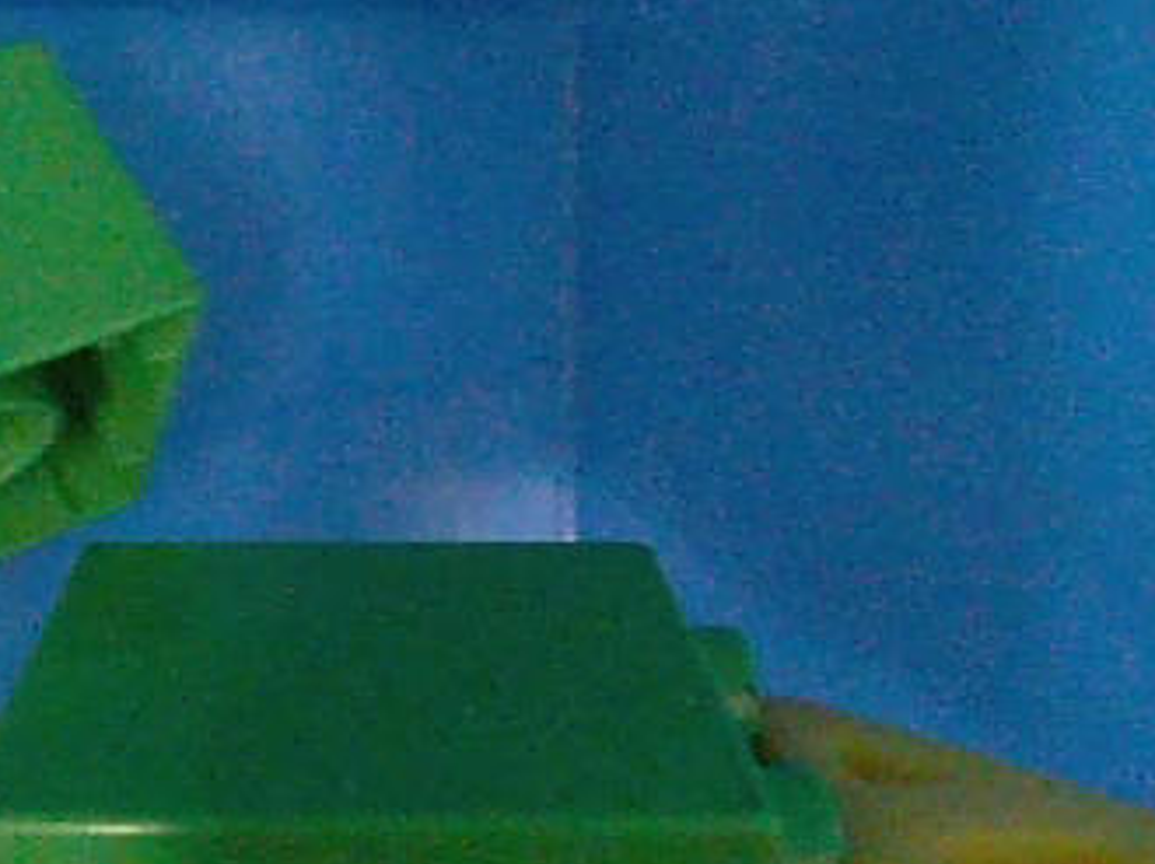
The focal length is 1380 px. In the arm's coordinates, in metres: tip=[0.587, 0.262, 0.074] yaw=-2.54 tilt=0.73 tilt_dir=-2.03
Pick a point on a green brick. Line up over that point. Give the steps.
Green brick: pixel (358, 809)
Where the gripper would land: (84, 570)
Error right in the image ~ -0.020 m, after correcting for the viewing angle (in raw pixels, the point is right of the landing spot)
Error up in the image ~ 0.014 m, after correcting for the viewing angle (in raw pixels, the point is below the landing spot)
Image right, in the arm's axes = (cos(yaw), sin(yaw)) = (cos(-2.54), sin(-2.54)) = (-0.824, -0.566)
Image up, in the arm's axes = (-sin(yaw), cos(yaw)) = (0.566, -0.824)
Move = error right * image right + error up * image up = -0.020 * (-0.824, -0.566) + 0.014 * (0.566, -0.824) = (0.024, 0.000) m
Goal = tip + move = (0.587, 0.262) + (0.024, 0.000) = (0.611, 0.262) m
Distance to move = sqrt(0.024**2 + 0.000**2) = 0.024 m
Lined up already (within 0.02 m)? 0.024 >= 0.02, so no
